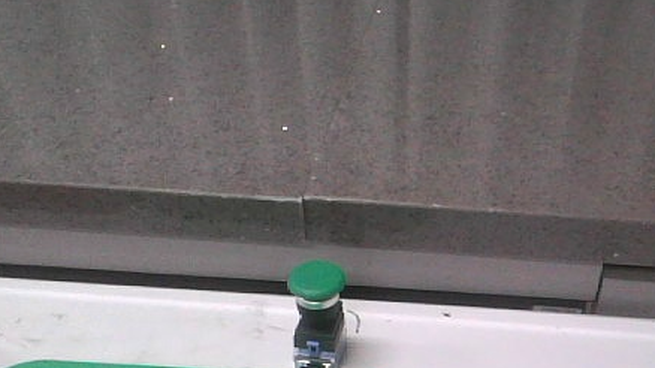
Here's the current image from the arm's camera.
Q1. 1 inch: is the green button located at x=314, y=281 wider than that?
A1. Yes

